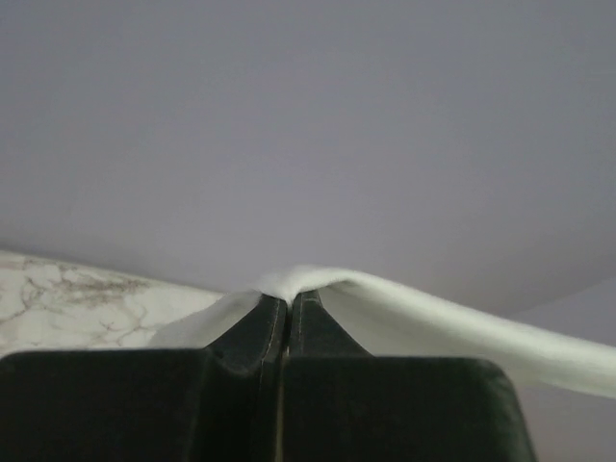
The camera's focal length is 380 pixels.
**Report the point-to-point distance between the spot at pixel [450, 171] and the spot at pixel [39, 177]. Give it in meters.**
About 0.496 m apart.

**Camera-to-spot at pixel [569, 304] range? Give it in meters.**
Estimated at 0.856 m.

**Of the two, the spot at pixel [307, 86] and the spot at pixel [525, 224], which one is farther back?**
My answer is the spot at pixel [525, 224].

**Compute the depth of the spot at pixel [39, 177] in camera coordinates. Give it in meters.**
0.429 m, roughly.

**Which of the spot at pixel [594, 419] and the spot at pixel [450, 171] is the camera farther from?**
That would be the spot at pixel [594, 419].

**The spot at pixel [194, 292] is how far from the camera? Give it in meters.**
0.669 m or so.

